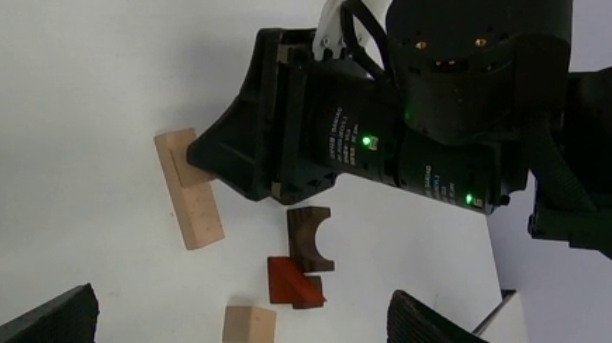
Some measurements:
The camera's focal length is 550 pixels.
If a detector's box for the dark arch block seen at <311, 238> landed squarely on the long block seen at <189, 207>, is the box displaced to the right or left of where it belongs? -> Left
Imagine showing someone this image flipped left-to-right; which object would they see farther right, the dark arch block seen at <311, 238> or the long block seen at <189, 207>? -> The long block
